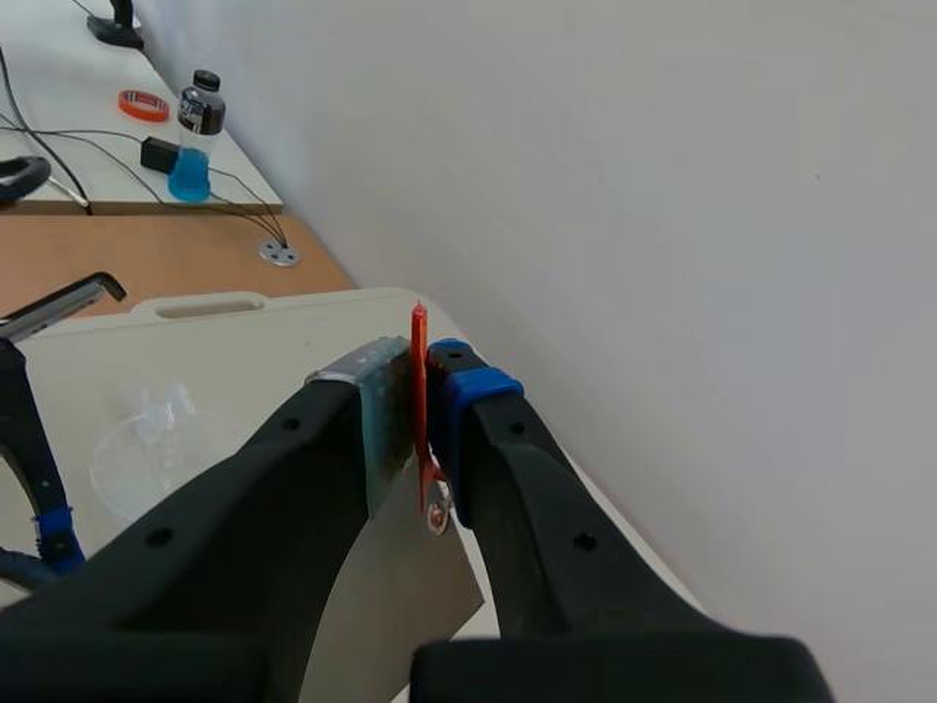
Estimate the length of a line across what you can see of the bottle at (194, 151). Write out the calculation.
Real size ~ 22.7 cm
Endpoints: (186, 201), (208, 71)
Size in the image = sqrt((208 - 186)**2 + (201 - 71)**2) = 132 px
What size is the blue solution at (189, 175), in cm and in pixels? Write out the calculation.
Real size ~ 9.1 cm
Endpoints: (189, 148), (189, 201)
Size in the image = 201 - 148 = 53 px
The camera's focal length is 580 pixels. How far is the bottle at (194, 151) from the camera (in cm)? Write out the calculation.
Depth = focal length * real size / size in the image = 580 * 22.7 / 132 = 99.7 cm
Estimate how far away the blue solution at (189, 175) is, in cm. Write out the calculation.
Depth = focal length * real size / size in the image = 580 * 9.1 / 53 = 99.6 cm
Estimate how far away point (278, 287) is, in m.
0.967
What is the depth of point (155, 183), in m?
1.007
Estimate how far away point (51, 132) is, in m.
0.986
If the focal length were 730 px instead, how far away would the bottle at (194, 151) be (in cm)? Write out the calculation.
Depth = focal length * real size / size in the image = 730 * 22.7 / 132 = 125.5 cm
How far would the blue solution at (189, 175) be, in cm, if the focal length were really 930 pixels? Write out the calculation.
Depth = focal length * real size / size in the image = 930 * 9.1 / 53 = 159.7 cm
